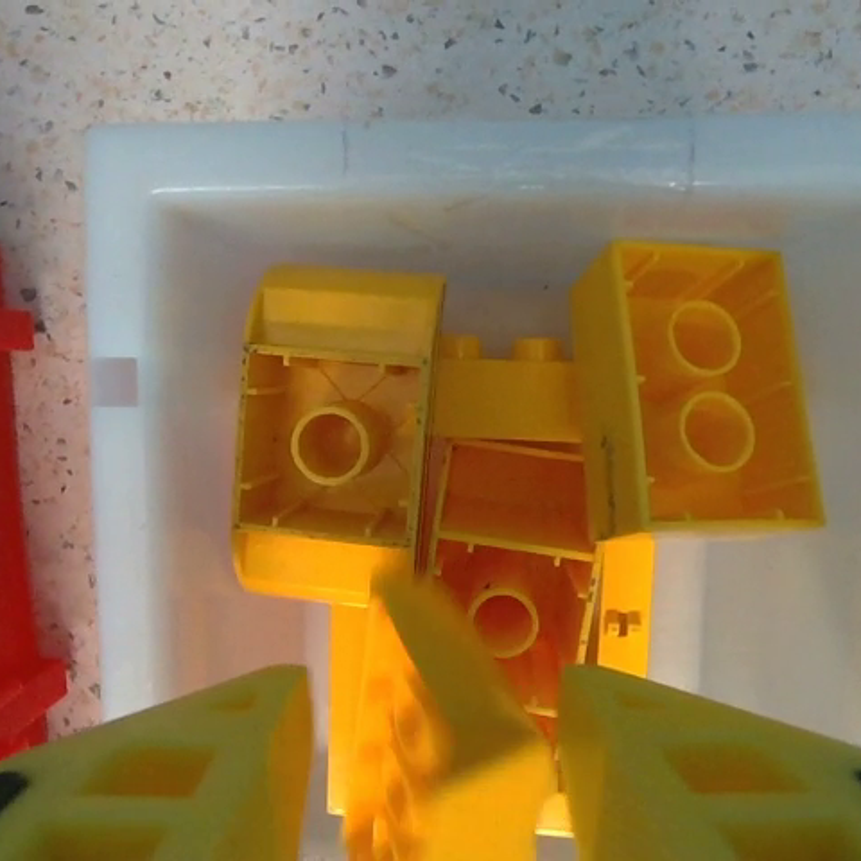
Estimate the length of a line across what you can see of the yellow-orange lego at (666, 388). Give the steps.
True size ≈ 3.5 cm
Opposite edges: (581, 396), (799, 376)
Size in the image = √((799 − 581)² + (396 − 376)²) = 219 px
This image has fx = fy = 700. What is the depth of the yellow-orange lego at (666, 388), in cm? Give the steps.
Distance = focal length × true size ÷ size in the image = 700 × 3.5 ÷ 219 = 11.2 cm
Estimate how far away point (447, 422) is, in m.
0.133
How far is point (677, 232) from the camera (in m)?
0.106
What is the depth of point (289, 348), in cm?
11.5
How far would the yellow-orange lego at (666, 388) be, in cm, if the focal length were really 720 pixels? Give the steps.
Distance = focal length × true size ÷ size in the image = 720 × 3.5 ÷ 219 = 11.5 cm
